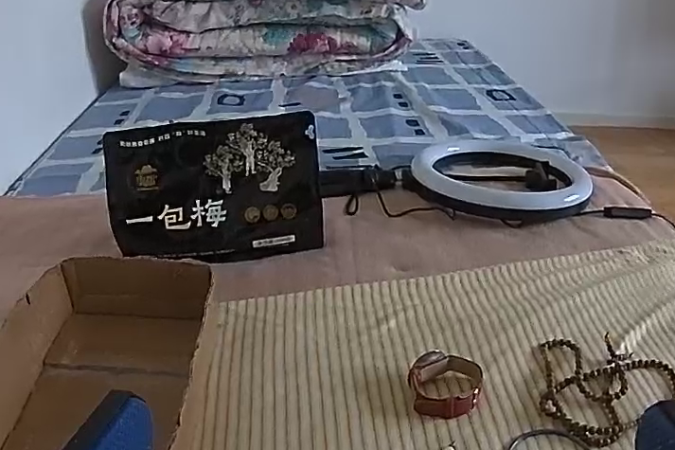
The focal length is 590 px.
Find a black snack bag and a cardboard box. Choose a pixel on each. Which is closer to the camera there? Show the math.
Black snack bag: pixel (209, 189), depth: about 61.0 cm
Cardboard box: pixel (104, 322), depth: about 50.9 cm
Comparison: 50.9 < 61.0
Closer: cardboard box
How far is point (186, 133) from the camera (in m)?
0.59
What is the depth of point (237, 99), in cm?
117.7
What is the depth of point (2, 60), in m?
0.79
